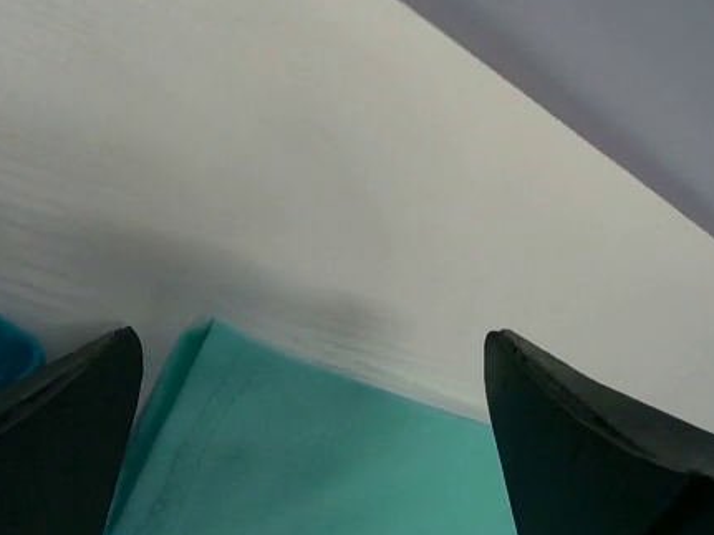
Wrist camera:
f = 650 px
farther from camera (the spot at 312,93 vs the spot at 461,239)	the spot at 461,239
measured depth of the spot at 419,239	204 millimetres
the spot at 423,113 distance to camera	203 millimetres
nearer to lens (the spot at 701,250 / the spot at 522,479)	the spot at 522,479
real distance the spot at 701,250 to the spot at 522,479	229 millimetres
